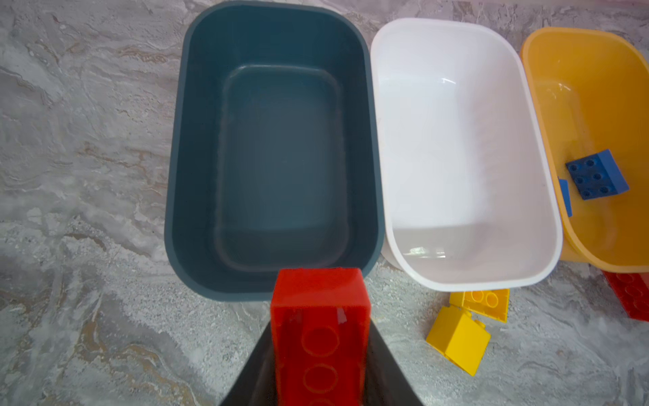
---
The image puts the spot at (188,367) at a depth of 203 millimeters.
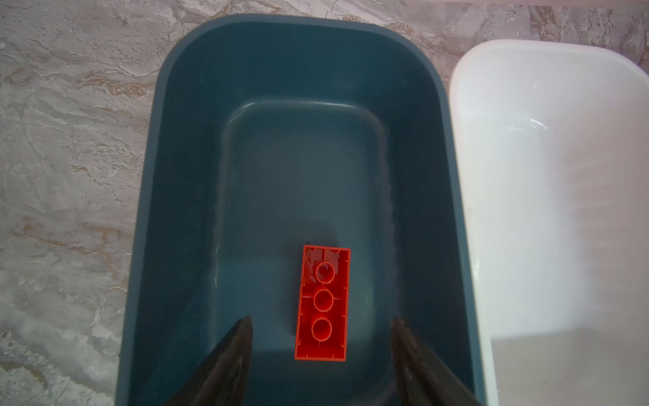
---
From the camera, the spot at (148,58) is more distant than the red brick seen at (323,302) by 43 millimeters.
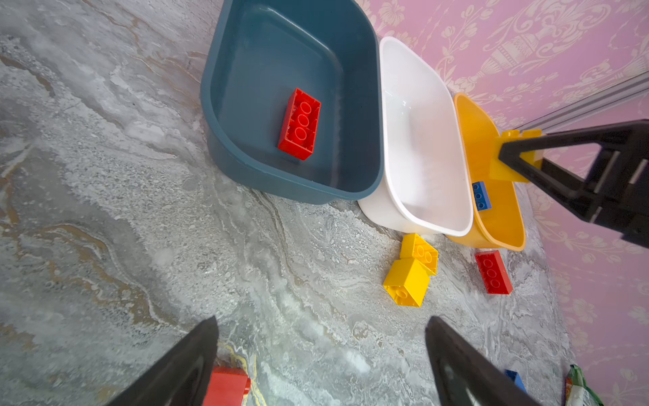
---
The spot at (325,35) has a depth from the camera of 304 millimeters.
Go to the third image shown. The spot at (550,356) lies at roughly 454 millimeters from the camera.
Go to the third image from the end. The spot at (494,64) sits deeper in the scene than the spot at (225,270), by 40 millimeters.
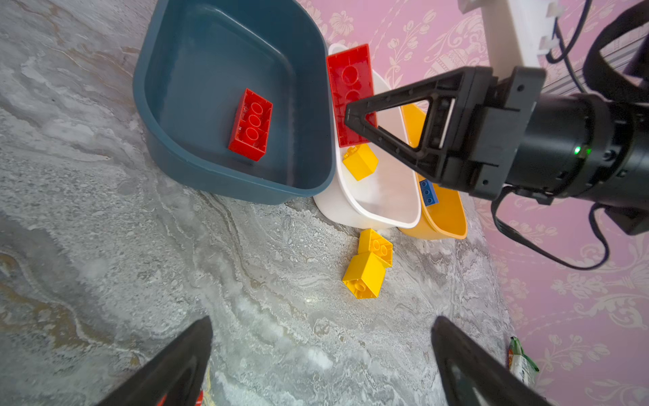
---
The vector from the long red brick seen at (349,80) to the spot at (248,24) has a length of 203 millimeters.
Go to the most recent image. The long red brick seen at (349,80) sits 175 millimeters from the camera.
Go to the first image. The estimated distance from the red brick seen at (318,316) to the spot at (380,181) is 134 millimeters.
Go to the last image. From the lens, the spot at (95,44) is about 187 millimeters away.
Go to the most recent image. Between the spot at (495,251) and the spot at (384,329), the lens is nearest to the spot at (384,329).
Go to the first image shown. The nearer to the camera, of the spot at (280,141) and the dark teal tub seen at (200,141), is the dark teal tub seen at (200,141).
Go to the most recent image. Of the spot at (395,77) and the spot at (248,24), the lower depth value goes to the spot at (248,24).
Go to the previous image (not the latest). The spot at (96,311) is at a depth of 140 millimeters.
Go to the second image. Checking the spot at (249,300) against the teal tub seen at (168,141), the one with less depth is the teal tub seen at (168,141).
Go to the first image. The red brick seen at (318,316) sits 73 millimeters from the camera.
